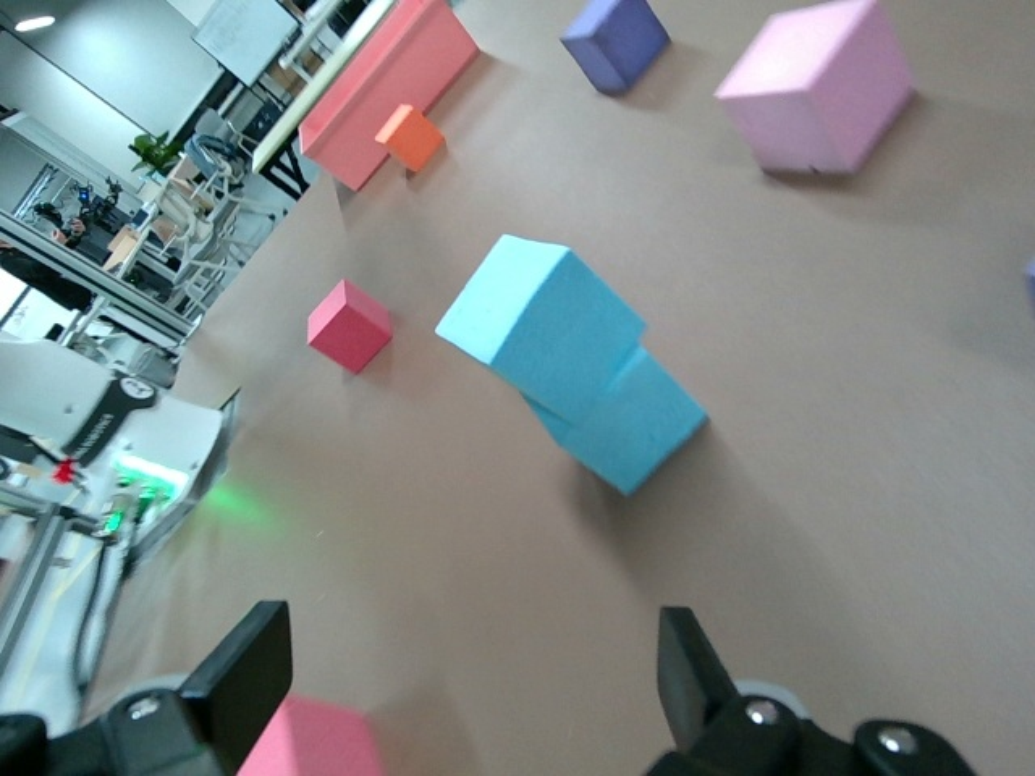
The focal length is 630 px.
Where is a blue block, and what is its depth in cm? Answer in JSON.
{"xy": [534, 316], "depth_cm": 26.4}
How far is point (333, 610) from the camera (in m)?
0.462
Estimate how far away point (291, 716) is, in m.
0.330
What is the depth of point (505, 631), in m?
0.339
